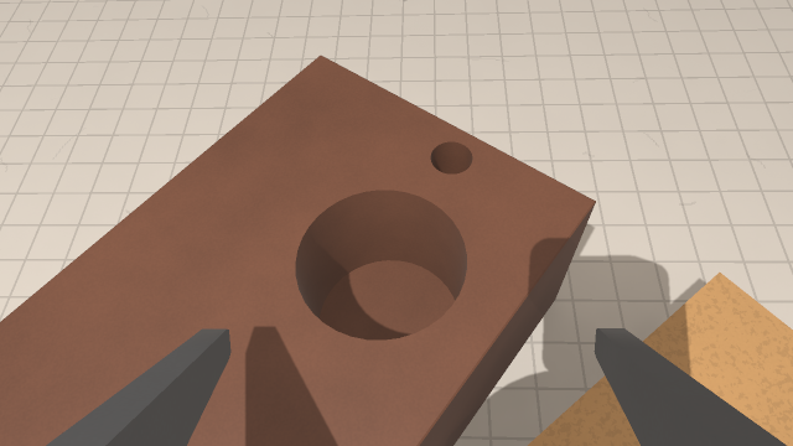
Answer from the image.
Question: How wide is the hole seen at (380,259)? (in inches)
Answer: 2.1

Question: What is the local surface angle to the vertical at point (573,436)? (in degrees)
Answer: 90

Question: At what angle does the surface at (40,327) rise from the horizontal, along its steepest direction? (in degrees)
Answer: 0

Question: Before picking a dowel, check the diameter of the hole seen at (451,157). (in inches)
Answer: 0.6

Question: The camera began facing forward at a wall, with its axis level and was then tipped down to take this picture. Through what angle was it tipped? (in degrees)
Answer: 57

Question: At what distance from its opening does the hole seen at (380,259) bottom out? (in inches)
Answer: 1.9

